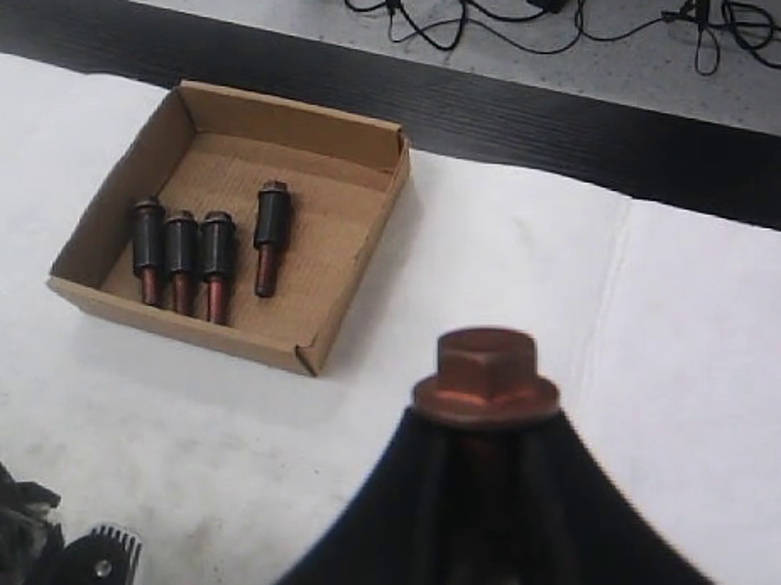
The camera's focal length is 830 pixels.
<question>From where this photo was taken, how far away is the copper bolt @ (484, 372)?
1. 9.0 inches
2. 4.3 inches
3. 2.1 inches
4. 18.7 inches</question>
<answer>2. 4.3 inches</answer>
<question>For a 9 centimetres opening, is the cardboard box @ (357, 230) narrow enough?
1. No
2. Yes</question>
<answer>1. No</answer>
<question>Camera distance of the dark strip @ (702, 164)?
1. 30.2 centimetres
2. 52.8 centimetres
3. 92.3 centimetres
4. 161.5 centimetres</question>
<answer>2. 52.8 centimetres</answer>
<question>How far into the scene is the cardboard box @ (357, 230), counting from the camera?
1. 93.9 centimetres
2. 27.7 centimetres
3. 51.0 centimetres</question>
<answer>3. 51.0 centimetres</answer>
